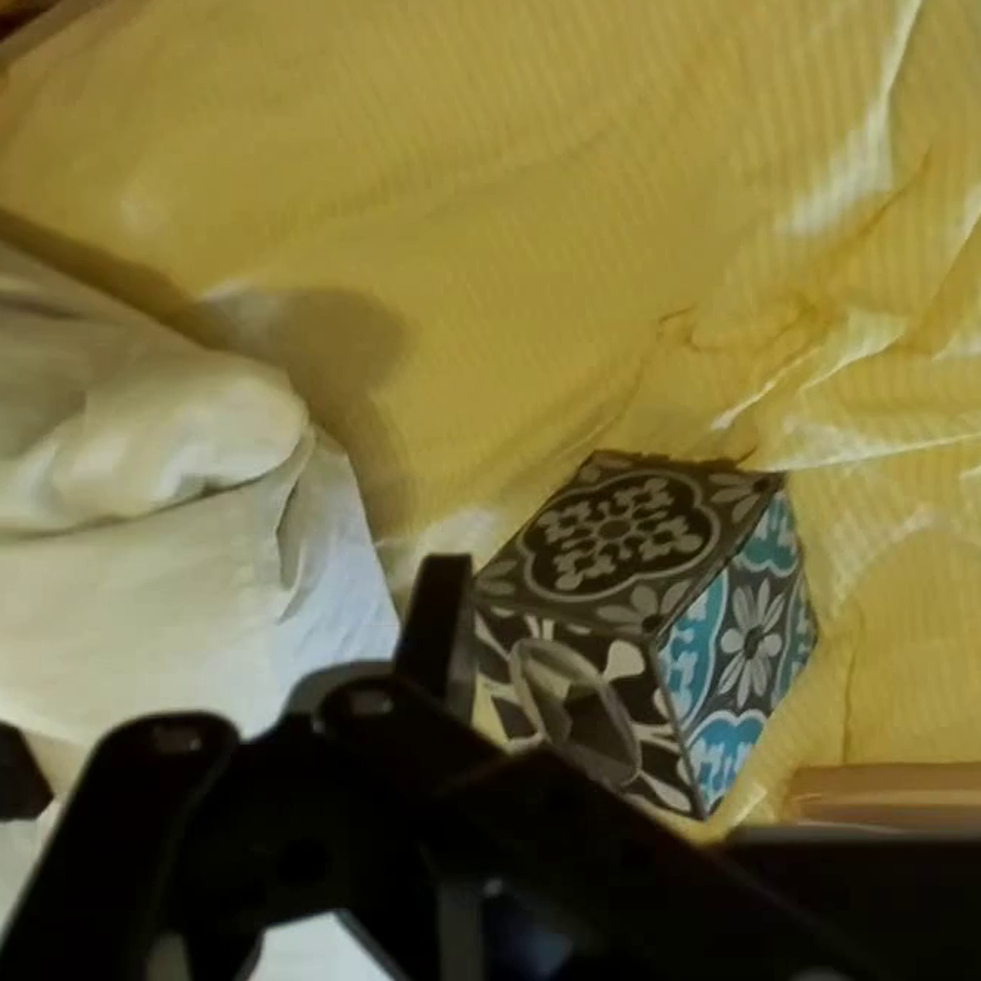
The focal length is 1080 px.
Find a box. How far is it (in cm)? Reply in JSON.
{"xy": [667, 610], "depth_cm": 44.9}
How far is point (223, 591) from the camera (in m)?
0.506
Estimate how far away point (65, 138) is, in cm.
56.4
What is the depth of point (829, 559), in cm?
53.4
